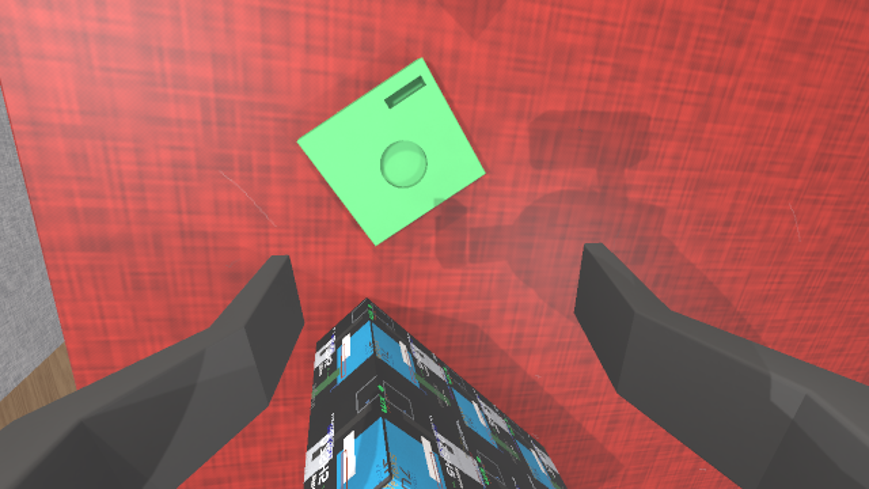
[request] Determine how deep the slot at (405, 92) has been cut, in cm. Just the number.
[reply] 1.1
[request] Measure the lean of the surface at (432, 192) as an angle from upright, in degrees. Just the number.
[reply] 90
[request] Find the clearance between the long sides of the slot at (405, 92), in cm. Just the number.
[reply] 0.6
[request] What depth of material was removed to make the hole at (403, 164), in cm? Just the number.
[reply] 0.5
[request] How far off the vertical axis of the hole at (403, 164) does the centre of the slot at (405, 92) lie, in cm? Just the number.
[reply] 3.7
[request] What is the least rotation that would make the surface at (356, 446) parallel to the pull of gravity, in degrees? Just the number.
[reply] 0
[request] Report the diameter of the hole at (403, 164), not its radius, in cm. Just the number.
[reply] 2.6
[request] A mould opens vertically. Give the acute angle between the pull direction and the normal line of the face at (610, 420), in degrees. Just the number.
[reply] 0
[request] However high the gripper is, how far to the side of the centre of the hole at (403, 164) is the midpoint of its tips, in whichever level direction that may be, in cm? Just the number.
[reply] 1.3
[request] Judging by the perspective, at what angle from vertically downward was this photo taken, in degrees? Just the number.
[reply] 25
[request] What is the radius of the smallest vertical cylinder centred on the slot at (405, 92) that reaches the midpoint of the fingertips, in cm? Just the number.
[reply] 4.6
